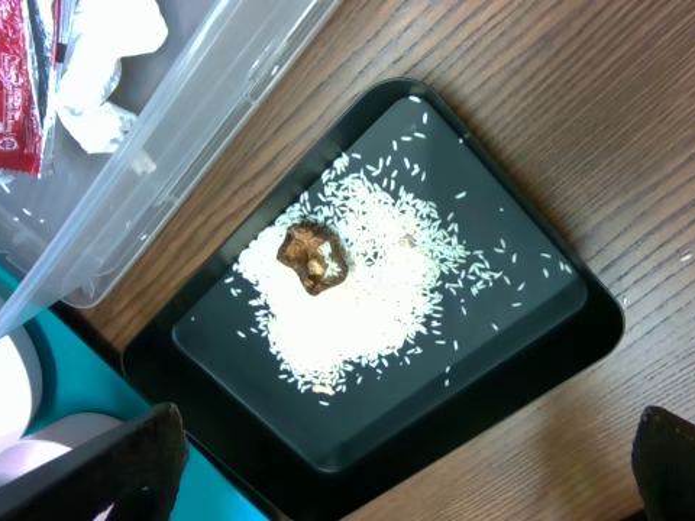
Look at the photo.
To center the gripper on the black tray located at 316,456, go left or right? Answer: left
What's the distance from my viewpoint to the black tray located at 316,456 in inches? Answer: 14.2 inches
In the image, to point at the black tray located at 316,456, up or down for the end effector? Answer: down
